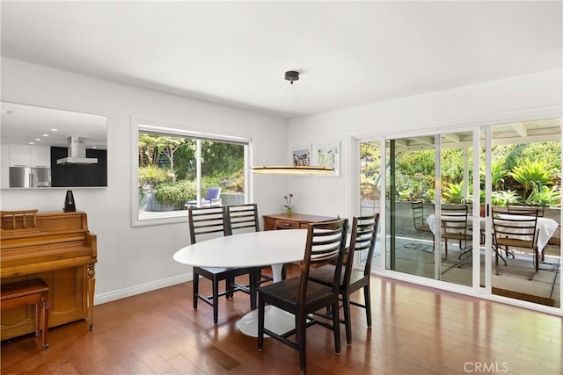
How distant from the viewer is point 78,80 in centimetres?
313

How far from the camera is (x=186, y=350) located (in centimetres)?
239

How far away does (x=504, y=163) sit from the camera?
5828 millimetres

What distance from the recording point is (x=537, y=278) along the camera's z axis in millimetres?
4094

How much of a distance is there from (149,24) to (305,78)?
5.33 feet

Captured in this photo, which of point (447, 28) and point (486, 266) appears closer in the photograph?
point (447, 28)

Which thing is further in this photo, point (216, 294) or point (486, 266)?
point (486, 266)

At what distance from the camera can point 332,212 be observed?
4.79 metres

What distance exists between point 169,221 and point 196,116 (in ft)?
4.61

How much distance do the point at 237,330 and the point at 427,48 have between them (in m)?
2.83

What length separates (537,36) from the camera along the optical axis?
2326 millimetres

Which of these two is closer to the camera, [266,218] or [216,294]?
[216,294]

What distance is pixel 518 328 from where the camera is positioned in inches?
108

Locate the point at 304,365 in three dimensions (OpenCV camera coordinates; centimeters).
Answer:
(15, 118, 207)

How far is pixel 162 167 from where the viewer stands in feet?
13.1

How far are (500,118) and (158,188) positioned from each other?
3978 mm

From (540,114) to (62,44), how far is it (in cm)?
434

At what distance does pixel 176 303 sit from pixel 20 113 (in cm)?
229

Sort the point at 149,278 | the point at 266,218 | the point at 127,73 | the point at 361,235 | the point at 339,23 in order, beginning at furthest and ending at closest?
the point at 266,218 > the point at 149,278 > the point at 127,73 > the point at 361,235 > the point at 339,23

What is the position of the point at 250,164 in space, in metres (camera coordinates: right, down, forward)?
(-0.48, -0.35, 4.88)

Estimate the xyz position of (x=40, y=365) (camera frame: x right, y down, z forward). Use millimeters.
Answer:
(-1693, 1252, 2203)

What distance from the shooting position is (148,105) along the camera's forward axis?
365 cm

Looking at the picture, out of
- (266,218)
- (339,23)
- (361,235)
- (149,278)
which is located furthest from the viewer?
(266,218)
